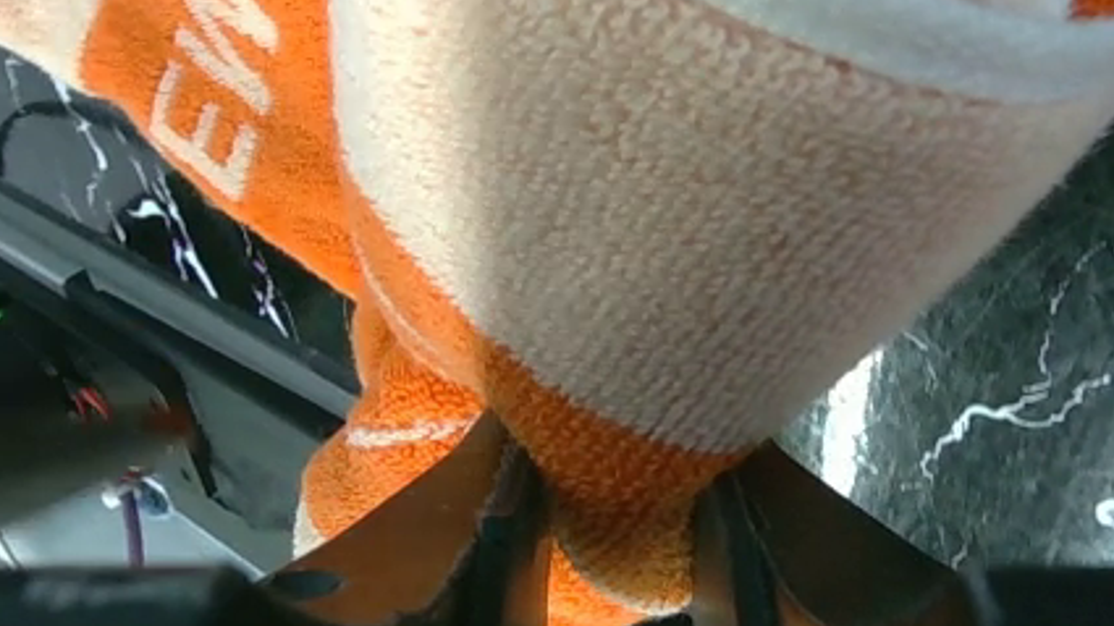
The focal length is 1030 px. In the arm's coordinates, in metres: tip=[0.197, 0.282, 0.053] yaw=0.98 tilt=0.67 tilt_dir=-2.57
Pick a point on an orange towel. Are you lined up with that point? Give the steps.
Orange towel: pixel (648, 145)
Where the gripper would land if lowered vertically: (771, 248)
Gap right in the picture ≈ 0.026 m (measured parallel to the ground, though from here the point appears left of the landing spot)
Gap up in the picture ≈ 0.063 m
Picture right, in the arm's axes = (cos(yaw), sin(yaw)) = (cos(0.98), sin(0.98)) = (0.557, 0.830)
Picture up, in the arm's axes = (-sin(yaw), cos(yaw)) = (-0.830, 0.557)
Move = gap right · picture right + gap up · picture up = 0.026 · (0.557, 0.830) + 0.063 · (-0.830, 0.557) = (-0.038, 0.057) m
New position = tip + move = (0.197, 0.282) + (-0.038, 0.057) = (0.159, 0.339) m
Distance to move = √((-0.038)² + 0.057²) = 0.069 m
Lined up (within 0.02 m)? 0.069 ≥ 0.02, so no
